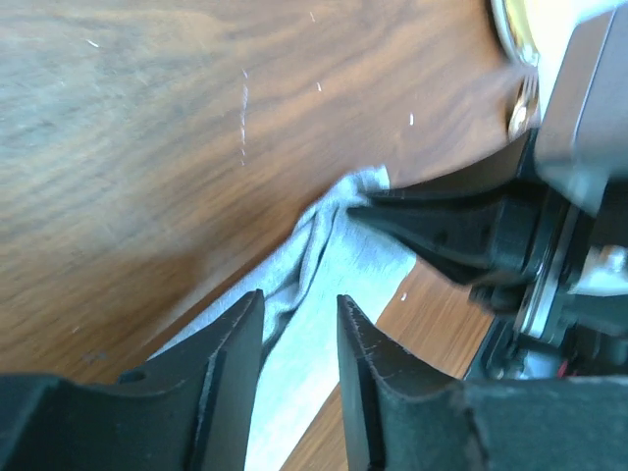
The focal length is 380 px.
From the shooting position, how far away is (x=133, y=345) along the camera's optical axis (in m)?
0.155

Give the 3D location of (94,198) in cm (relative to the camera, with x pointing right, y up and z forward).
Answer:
(-8.4, 1.5, 14.1)

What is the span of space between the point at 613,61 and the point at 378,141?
0.191 metres

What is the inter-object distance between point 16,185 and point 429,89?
0.291 meters

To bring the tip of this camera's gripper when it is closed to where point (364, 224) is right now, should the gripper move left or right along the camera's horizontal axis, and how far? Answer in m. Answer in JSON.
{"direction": "right", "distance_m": 0.034}

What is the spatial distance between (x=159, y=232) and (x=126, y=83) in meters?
0.059

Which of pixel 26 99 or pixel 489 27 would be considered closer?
pixel 26 99

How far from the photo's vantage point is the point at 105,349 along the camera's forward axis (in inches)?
5.79

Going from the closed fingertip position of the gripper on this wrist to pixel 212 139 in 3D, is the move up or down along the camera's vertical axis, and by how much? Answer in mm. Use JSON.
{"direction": "up", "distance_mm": 70}

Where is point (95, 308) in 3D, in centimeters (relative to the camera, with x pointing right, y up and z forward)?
(-8.5, -2.6, 14.3)

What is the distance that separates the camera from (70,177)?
13.4 centimetres

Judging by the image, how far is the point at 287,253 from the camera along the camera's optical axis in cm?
20.1

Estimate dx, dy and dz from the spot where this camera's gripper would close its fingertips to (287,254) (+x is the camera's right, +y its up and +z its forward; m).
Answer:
(-0.009, 0.016, 0.053)

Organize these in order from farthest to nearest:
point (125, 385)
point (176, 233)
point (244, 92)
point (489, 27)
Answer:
1. point (489, 27)
2. point (244, 92)
3. point (176, 233)
4. point (125, 385)

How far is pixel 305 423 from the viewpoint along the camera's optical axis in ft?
0.669

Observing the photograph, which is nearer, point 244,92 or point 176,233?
point 176,233

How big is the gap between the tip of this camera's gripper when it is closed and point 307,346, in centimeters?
6.1

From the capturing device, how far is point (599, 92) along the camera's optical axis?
3.20 inches

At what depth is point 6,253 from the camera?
12.3cm

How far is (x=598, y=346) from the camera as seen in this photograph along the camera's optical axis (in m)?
0.417

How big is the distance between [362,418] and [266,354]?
0.116 m

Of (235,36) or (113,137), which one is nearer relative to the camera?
(113,137)

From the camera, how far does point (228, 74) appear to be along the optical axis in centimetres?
17.7

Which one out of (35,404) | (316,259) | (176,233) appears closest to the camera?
(35,404)

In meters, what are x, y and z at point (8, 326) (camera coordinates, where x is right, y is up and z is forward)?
(-0.103, -0.029, 0.124)

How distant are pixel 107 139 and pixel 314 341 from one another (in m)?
0.135

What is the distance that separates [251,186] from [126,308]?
0.262 ft
